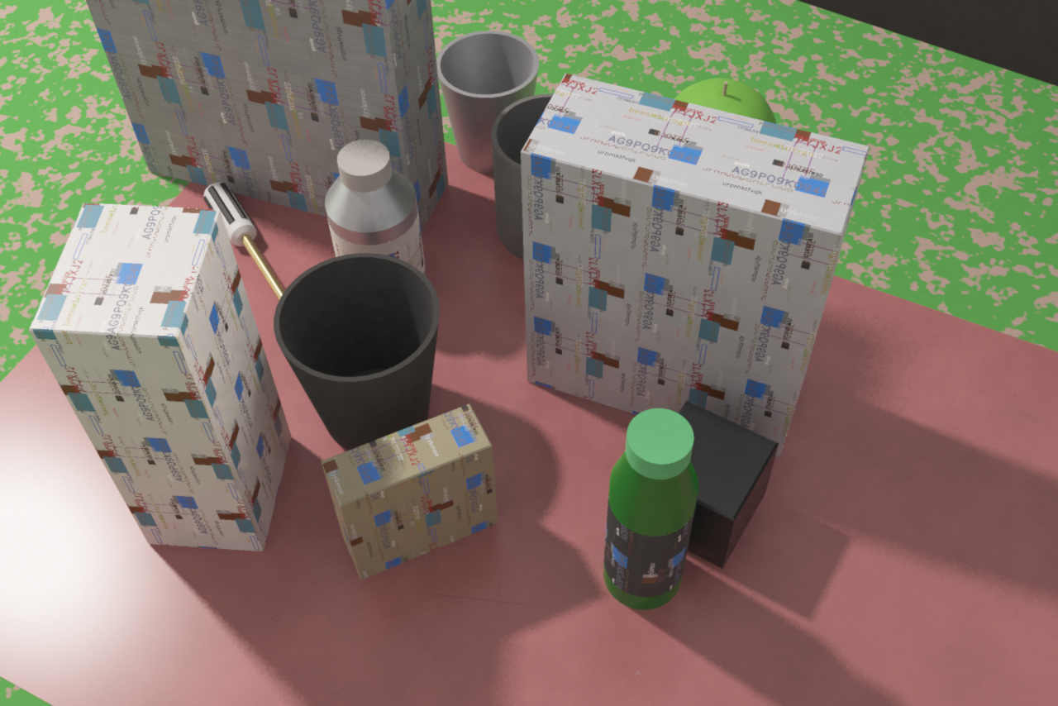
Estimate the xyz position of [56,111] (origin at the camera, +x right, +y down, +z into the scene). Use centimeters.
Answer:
(-34.8, -17.8, 87.7)

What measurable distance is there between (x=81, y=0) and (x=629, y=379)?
1.916 ft

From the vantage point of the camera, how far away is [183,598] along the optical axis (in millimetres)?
637

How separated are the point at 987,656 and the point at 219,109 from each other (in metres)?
0.552

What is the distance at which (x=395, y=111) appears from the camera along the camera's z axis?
0.704 meters

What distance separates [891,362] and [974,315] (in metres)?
0.069

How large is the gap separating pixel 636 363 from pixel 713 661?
0.166 meters

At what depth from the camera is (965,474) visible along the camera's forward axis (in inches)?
26.60

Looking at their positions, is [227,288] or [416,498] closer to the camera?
[227,288]

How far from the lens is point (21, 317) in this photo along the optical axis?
75.8cm

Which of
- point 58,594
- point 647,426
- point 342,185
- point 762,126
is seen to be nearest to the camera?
point 647,426

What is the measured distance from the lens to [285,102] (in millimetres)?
731

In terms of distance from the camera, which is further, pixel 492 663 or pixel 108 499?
pixel 108 499

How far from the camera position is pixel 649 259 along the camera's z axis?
0.595 meters

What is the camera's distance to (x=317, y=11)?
0.664 meters

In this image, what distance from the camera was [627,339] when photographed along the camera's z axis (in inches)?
25.64

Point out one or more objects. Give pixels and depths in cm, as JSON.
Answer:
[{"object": "screwdriver", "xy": [240, 229], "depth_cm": 77.7}]

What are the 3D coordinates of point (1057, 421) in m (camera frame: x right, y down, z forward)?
(0.309, 0.040, 0.697)
